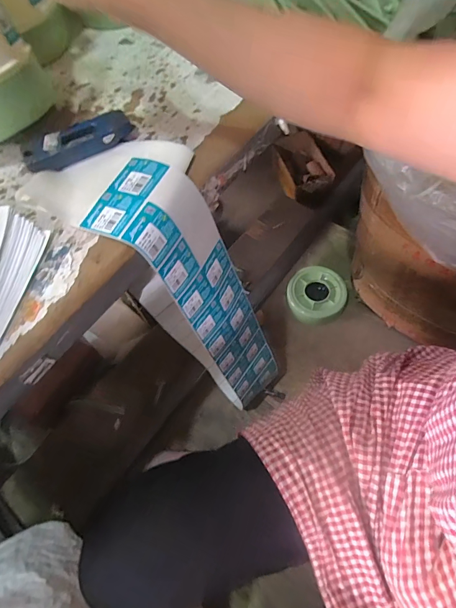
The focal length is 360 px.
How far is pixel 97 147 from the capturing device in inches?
17.31

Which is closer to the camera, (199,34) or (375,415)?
(199,34)

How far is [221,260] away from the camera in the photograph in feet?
1.62

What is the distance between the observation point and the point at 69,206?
1.328 ft

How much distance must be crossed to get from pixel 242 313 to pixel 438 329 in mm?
465

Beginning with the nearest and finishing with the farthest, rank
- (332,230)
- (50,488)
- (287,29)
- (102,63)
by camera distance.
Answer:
(287,29), (102,63), (50,488), (332,230)

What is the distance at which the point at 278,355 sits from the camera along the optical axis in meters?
0.92

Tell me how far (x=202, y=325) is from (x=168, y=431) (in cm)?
45.5

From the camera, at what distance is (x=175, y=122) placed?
0.47 meters

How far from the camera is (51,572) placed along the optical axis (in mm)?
406

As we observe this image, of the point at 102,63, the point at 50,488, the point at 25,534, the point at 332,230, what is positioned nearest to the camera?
the point at 25,534

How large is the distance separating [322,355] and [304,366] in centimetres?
7.1

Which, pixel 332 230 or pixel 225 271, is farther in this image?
pixel 332 230

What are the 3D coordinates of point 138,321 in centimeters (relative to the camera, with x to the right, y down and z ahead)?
(-25.1, 5.0, 101.0)

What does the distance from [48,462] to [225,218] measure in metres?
0.87

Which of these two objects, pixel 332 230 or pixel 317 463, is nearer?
pixel 317 463

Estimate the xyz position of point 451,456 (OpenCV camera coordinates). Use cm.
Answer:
(17.3, 11.8, 27.8)

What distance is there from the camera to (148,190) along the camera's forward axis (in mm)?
395

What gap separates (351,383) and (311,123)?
0.995 ft

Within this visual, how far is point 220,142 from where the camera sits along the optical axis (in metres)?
0.45

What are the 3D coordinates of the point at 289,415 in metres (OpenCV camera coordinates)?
(0.076, 0.138, 0.443)

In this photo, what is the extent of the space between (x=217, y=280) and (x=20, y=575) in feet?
1.33

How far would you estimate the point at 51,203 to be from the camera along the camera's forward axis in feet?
1.33
